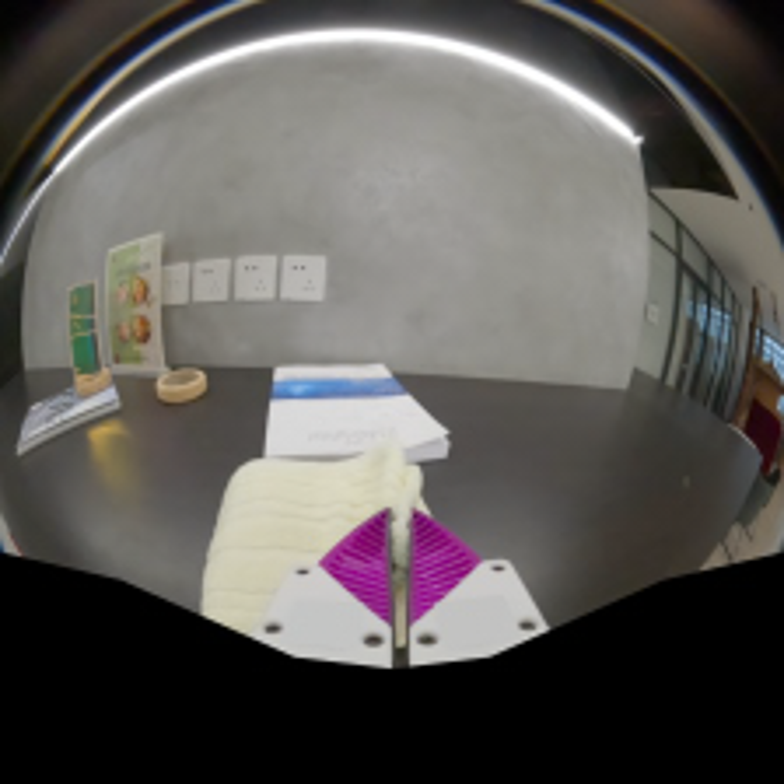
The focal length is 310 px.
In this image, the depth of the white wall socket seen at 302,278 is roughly 0.55 m.
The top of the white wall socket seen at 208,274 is 0.23 m above the tabletop.
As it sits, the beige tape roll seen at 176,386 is 0.03 m tall.
